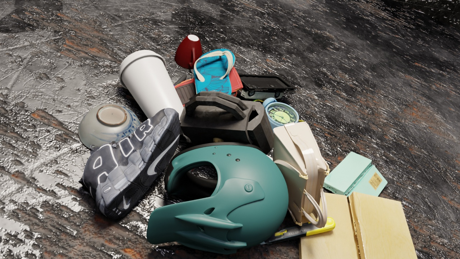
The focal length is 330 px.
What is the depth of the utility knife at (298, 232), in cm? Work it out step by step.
Edge pixels: (260, 243), (335, 224)
True span across the line of sight ≈ 16.9 cm
Span in pixels = √((335 − 260)² + (243 − 224)²) = 77 px
Depth = focal length × true span / span in pixels = 330 × 16.9 / 77 = 72.4 cm
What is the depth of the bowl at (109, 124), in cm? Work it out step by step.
Edge pixels: (79, 139), (132, 111)
True span across the line of sight ≈ 14.1 cm
Span in pixels = √((132 − 79)² + (139 − 111)²) = 60 px
Depth = focal length × true span / span in pixels = 330 × 14.1 / 60 = 77.5 cm
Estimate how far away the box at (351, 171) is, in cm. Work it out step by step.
Edge pixels: (324, 181), (387, 181)
True span across the line of sight ≈ 17.3 cm
Span in pixels = 387 − 324 = 63 px
Depth = focal length × true span / span in pixels = 330 × 17.3 / 63 = 90.6 cm
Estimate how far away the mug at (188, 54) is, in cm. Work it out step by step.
Edge pixels: (197, 36), (179, 65)
True span across the line of sight ≈ 10.9 cm
Span in pixels = √((197 − 179)² + (65 − 36)²) = 34 px
Depth = focal length × true span / span in pixels = 330 × 10.9 / 34 = 105.8 cm
